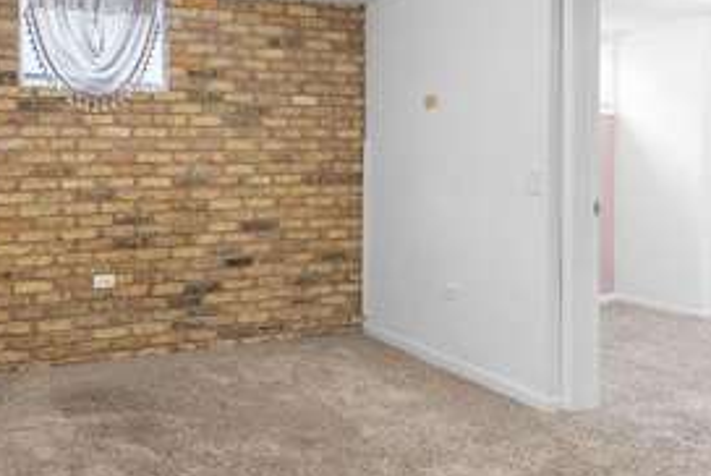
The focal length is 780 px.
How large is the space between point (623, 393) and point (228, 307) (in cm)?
243

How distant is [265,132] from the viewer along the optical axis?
526 centimetres

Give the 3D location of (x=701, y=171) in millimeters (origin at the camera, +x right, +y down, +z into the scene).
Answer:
(2771, -557, 6773)

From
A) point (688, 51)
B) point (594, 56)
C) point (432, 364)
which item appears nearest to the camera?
point (594, 56)

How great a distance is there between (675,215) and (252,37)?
3.96 m

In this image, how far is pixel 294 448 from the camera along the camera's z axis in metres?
3.44

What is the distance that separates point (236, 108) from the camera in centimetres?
513

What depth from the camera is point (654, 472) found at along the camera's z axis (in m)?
3.36

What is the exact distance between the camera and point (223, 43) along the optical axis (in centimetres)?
506

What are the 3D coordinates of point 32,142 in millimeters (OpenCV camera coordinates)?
(-1955, -578, 4510)

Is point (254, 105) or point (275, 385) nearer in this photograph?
point (275, 385)

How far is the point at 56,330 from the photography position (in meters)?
4.65

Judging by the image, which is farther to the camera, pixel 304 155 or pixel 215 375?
pixel 304 155

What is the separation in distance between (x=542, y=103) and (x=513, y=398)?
155 centimetres

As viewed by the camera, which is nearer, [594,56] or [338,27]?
[594,56]

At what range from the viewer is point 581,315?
412 cm

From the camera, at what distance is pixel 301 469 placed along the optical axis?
321 centimetres

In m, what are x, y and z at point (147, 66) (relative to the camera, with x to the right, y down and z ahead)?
(-1.33, -1.09, 4.81)

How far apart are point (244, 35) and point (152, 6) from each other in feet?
2.10

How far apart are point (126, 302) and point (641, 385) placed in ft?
10.1

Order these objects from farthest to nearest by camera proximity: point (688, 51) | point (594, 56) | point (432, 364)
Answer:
point (688, 51) > point (432, 364) > point (594, 56)

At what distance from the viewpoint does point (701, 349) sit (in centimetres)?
561

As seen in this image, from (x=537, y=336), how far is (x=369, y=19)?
2.58 metres
